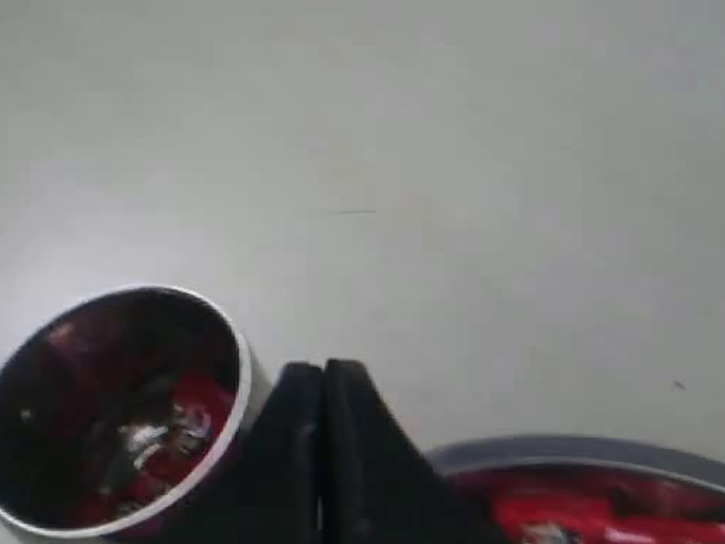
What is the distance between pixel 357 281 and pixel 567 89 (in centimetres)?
14.6

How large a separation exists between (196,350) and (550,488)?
10.3 cm

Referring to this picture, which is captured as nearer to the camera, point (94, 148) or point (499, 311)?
point (499, 311)

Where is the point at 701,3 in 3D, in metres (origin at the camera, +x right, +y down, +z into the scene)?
(0.176, -0.140, 0.372)

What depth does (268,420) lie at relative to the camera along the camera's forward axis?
0.310ft

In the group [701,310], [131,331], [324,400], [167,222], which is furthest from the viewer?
[167,222]

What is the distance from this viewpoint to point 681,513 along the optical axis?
0.653 feet

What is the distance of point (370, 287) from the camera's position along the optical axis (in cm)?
28.1

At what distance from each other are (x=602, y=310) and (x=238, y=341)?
0.150 meters

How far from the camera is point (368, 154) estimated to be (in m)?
0.324

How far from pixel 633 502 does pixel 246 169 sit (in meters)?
0.208

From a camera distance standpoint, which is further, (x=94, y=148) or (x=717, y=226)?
(x=94, y=148)

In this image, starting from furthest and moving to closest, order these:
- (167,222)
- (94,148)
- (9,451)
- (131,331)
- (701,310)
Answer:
1. (94,148)
2. (167,222)
3. (701,310)
4. (131,331)
5. (9,451)

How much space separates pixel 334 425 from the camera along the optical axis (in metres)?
0.095

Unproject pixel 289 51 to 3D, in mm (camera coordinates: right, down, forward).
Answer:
(-39, -120, 376)

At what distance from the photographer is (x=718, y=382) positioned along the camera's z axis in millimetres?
248

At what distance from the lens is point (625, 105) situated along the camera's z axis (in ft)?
1.085

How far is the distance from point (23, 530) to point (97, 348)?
0.055 metres

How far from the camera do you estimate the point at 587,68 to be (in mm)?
348

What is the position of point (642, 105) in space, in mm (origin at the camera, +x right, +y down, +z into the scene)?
(128, -77, 330)

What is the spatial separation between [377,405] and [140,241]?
228mm

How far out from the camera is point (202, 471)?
15.8 centimetres

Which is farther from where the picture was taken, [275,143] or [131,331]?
[275,143]
